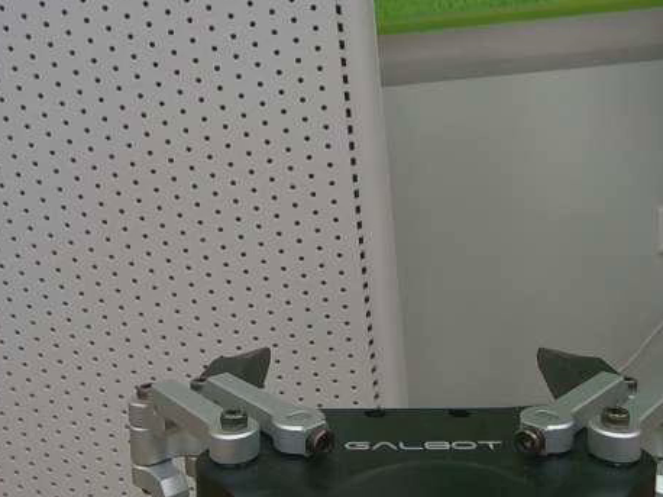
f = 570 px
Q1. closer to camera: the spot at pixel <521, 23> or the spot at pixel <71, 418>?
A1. the spot at pixel <71, 418>

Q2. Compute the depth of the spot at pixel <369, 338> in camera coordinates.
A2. roughly 53.0 cm

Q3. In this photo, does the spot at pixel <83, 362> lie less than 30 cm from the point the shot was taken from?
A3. nope

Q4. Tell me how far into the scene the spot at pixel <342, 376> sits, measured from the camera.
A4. roughly 53.8 cm

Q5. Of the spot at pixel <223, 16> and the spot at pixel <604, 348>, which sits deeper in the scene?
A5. the spot at pixel <604, 348>

